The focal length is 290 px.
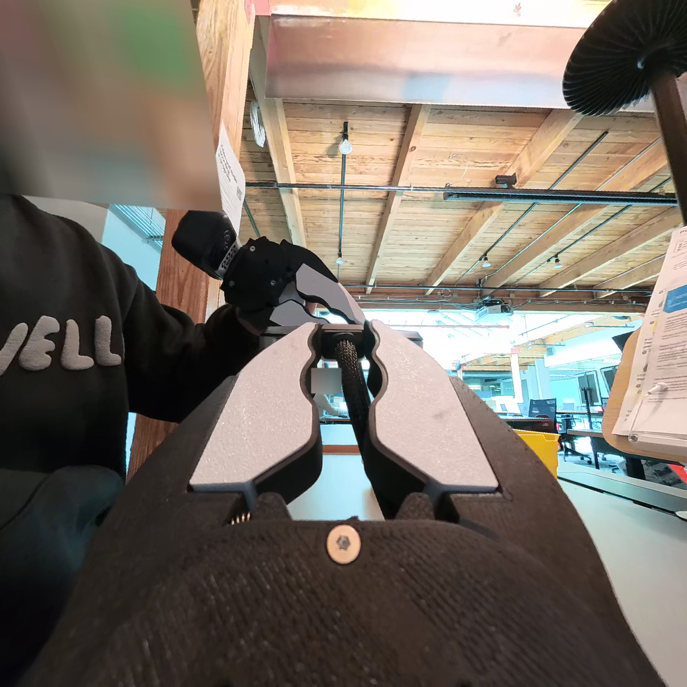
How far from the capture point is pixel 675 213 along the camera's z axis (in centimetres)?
375.0

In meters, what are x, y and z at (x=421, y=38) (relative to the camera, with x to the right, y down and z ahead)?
(0.416, -1.627, 1.539)

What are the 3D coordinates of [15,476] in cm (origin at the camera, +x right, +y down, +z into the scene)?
(-23.3, 9.5, 20.5)

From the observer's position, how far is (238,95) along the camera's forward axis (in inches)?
50.17

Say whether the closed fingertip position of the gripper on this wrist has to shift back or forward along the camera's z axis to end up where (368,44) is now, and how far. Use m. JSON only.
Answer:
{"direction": "forward", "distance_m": 1.381}

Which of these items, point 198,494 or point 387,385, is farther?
point 387,385

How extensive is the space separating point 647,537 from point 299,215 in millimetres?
3907

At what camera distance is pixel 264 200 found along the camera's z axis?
370.3 cm

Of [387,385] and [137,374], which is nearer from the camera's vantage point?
[387,385]

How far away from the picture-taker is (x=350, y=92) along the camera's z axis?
4.783ft

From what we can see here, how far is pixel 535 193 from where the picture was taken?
9.752 feet

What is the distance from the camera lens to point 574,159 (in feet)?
9.988

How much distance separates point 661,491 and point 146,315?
3.036 feet

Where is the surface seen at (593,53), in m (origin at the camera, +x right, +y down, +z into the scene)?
(0.730, -0.846, 0.842)

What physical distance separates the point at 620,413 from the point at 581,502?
153mm

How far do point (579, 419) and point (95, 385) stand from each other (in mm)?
5833

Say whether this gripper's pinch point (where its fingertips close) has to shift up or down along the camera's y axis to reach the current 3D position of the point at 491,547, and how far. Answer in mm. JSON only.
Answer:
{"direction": "down", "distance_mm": 43}

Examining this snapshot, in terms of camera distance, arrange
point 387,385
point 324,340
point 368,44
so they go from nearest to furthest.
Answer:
point 387,385 < point 324,340 < point 368,44

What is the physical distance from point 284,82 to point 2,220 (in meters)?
1.754

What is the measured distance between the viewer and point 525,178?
294.7cm

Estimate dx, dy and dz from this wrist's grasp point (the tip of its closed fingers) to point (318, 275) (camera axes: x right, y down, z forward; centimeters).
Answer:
(-2.4, -5.7, 13.0)

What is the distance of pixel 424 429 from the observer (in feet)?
0.249

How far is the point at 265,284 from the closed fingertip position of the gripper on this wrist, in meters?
0.160

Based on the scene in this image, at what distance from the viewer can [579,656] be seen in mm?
39

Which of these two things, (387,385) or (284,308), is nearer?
(387,385)

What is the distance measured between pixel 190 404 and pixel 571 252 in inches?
249.09

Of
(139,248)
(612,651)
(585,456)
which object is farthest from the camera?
(585,456)
